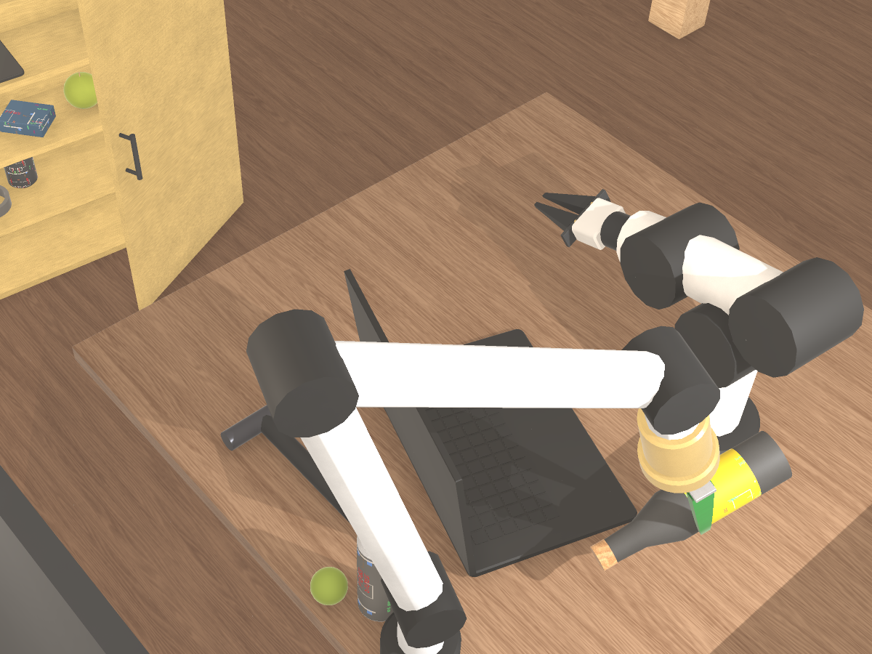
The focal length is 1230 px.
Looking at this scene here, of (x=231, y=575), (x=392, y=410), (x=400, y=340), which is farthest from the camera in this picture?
(x=231, y=575)

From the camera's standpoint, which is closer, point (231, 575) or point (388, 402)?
point (388, 402)

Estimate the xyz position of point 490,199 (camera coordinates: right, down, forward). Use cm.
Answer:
(8.3, -19.5, 188.4)

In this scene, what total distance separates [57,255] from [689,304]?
1.621 meters

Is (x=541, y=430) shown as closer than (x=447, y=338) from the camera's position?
Yes

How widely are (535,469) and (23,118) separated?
1541mm

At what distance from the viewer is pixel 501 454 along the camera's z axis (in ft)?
5.050

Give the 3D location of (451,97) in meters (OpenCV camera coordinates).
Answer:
(0.042, -0.613, 3.289)

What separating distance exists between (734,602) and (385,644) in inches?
16.19

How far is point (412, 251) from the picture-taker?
1.799 m

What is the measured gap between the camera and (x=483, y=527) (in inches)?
57.73

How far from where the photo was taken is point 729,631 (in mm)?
1398

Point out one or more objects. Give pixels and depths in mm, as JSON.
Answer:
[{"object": "ball", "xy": [328, 586], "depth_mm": 1372}]

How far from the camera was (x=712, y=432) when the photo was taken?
1238 millimetres

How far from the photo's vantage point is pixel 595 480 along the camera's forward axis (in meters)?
1.519

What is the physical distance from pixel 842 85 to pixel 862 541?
7.241 feet

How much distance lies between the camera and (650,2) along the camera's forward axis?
3.642 m

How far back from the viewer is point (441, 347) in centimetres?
99.7
